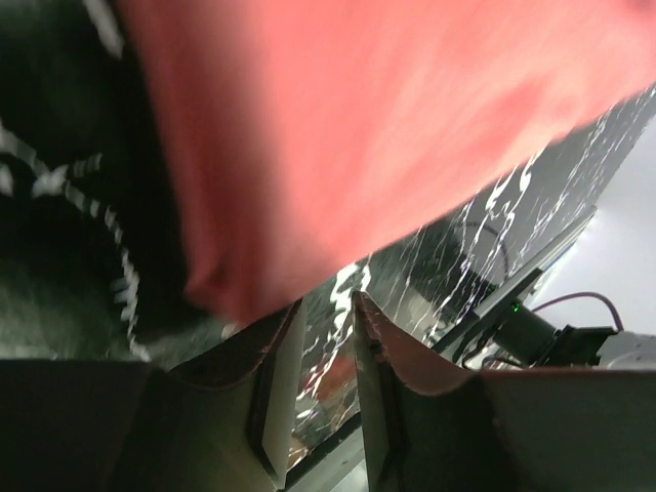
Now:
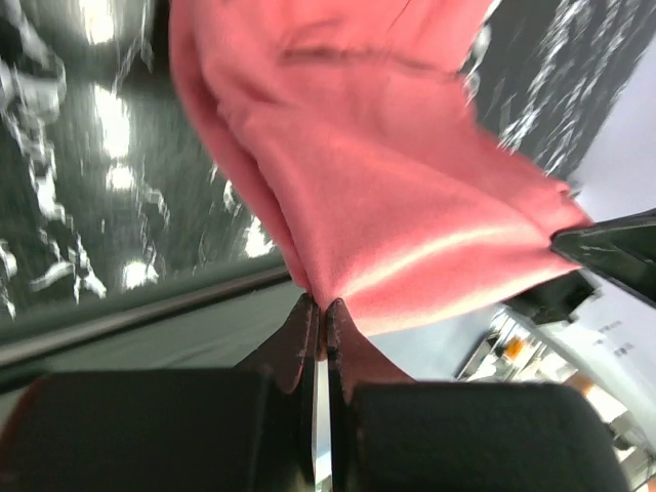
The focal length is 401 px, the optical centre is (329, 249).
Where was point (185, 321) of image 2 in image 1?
out of view
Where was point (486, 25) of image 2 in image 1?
[528, 173]
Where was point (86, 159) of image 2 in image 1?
out of view
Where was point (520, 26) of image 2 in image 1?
[562, 149]
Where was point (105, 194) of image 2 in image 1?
out of view
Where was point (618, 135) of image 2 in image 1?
[639, 163]
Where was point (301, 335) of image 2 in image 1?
on the gripper
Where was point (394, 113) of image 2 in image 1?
hidden
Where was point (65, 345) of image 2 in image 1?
out of view
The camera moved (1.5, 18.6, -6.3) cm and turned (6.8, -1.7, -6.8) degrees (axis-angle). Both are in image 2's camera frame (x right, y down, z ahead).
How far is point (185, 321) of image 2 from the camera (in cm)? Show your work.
In image 1: out of view, so can't triangulate
Depth by eye ~ 32.0 cm
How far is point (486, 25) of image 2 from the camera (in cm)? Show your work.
In image 1: (528, 173)
Lens distortion: small
Corrected for the turn = (528, 173) rotated by (-6.8, 1.7, 6.8) degrees = (545, 245)
Parallax in y = 245 - 25 = 220 px
Pixels from centre = 245 - 249 = -4 px
Depth = (focal length * move down - pixels from centre * move ahead) / parallax = (401 * 18.6 - (-4) * (-6.3)) / 220 = (7458.6 - 25.2) / 220 = 7433.4 / 220 = 33.8 cm
